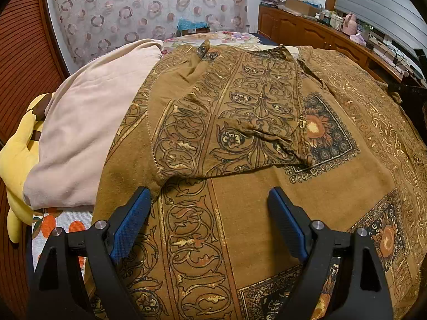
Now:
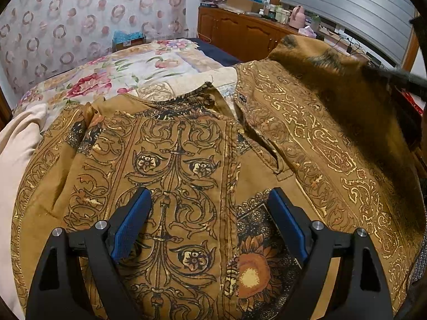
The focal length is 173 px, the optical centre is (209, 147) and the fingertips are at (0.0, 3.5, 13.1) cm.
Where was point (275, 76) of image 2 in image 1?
[324, 56]
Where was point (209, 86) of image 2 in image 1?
[283, 47]
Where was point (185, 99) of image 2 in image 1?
[268, 52]
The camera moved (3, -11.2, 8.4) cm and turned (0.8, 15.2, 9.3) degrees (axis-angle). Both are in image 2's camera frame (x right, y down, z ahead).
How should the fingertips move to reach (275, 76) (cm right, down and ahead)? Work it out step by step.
Match in image 1: (324, 56)
Lens distortion: too large to triangulate
Depth ≈ 24.4 cm
Right of the camera ≈ 10.5 cm
Down from the camera ≈ -11.2 cm
Offset = (right, down, depth) - fingertips = (10.5, -11.2, 24.4) - (0.0, 3.5, 13.1) = (10.5, -14.7, 11.3) cm
Between the fingers? no
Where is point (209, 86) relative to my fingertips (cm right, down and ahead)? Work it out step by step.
Match in image 1: (283, 47)
Lens distortion: too large to triangulate
Depth ≈ 17.5 cm
Right of the camera ≈ 0.1 cm
Down from the camera ≈ -6.4 cm
Offset = (right, down, depth) - fingertips = (0.1, -6.4, 17.5) - (0.0, 3.5, 13.1) = (0.1, -9.9, 4.4) cm
Between the fingers? no
